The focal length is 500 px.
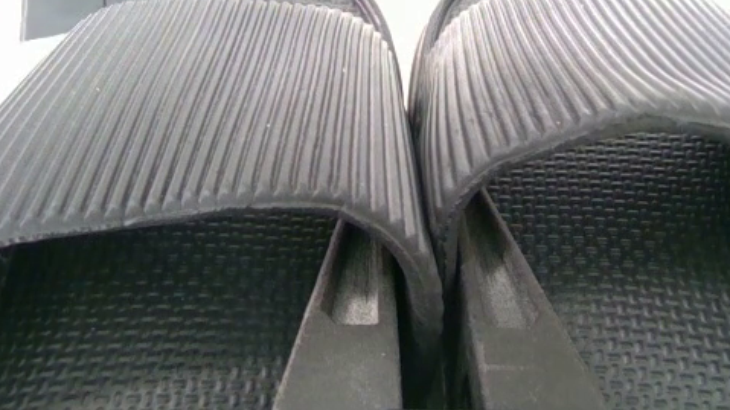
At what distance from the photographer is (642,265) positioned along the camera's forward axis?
115mm

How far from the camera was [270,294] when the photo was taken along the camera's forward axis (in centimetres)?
11.7

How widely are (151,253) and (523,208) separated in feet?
0.29

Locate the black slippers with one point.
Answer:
[398,124]

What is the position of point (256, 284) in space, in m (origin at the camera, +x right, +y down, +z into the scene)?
(-0.025, 0.019, 0.118)

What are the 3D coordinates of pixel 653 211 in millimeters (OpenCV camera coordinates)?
(72, 2, 122)

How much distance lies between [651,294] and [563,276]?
20mm

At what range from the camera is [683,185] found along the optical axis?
123 mm

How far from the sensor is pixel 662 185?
0.406ft

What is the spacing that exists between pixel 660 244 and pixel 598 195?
18mm

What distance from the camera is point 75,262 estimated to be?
118mm

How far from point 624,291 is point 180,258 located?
103mm

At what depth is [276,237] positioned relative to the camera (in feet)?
0.40

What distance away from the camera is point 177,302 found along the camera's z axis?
0.379ft

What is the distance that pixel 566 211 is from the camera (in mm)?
120
